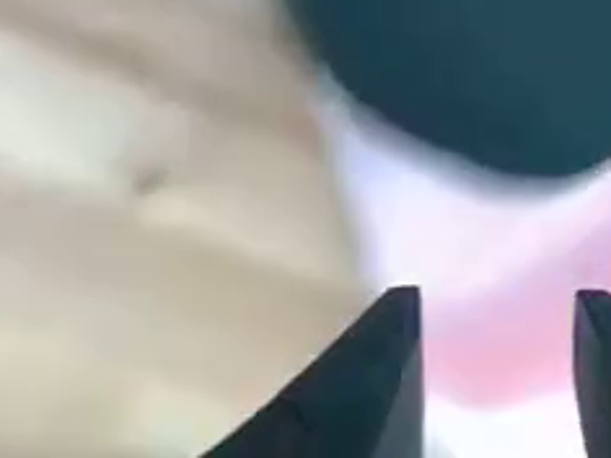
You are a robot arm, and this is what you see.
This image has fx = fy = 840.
depth from camera for the point at (607,337)
I need it in cm.
8.9cm

depth from camera for the point at (500,309)
I need it in cm.
21.8cm

depth from camera for the point at (208,327)
I need it in cm.
23.3cm

depth from camera for the point at (317,441)
I need it in cm.
6.7cm

depth from camera for the point at (358,311)
I need it in cm.
23.0cm

depth from camera for the point at (322,234)
I need it in cm.
21.9cm

What's the depth to the point at (278,329)? I need it in cm.
23.3cm

